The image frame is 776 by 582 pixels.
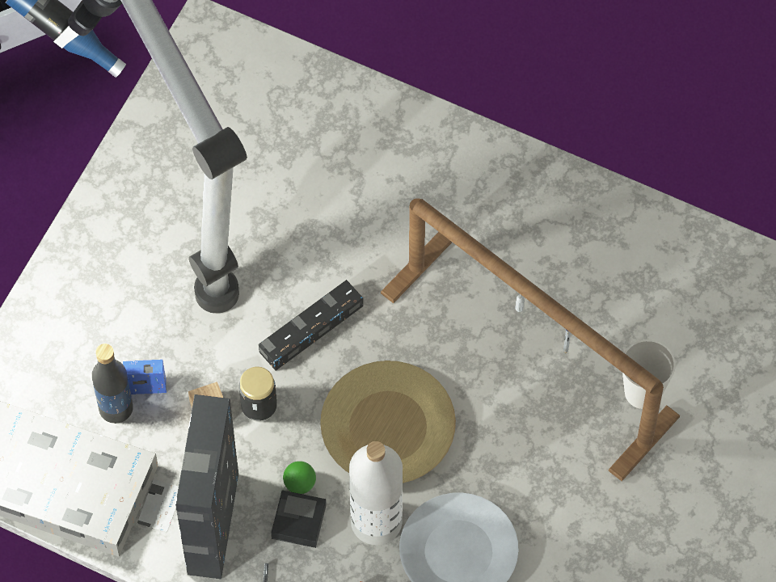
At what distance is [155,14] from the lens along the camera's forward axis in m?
4.938

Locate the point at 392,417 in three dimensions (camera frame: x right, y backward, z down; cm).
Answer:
(0.8, -524.1, 22.0)

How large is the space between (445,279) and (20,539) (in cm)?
117.5

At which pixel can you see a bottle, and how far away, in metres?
(111, 386), 5.111 metres

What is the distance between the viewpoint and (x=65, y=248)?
212.22 inches

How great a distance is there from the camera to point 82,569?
19.626 ft

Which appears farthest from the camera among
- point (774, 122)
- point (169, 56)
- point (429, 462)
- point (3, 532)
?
point (774, 122)

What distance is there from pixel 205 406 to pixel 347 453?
0.387m

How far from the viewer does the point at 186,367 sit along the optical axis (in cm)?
528.8

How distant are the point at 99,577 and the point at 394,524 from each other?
1076 millimetres

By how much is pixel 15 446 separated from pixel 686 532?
1156mm

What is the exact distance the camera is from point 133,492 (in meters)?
5.124

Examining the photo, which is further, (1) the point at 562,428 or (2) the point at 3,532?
(2) the point at 3,532

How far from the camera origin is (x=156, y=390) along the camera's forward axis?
5252mm

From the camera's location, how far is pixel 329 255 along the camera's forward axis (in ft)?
17.666

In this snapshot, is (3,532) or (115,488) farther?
(3,532)

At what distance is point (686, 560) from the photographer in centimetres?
512.8

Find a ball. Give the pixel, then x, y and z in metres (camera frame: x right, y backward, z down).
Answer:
(299, 477), at (-0.151, -5.137, 0.317)

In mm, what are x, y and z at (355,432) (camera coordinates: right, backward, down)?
(-57, -5228, 246)
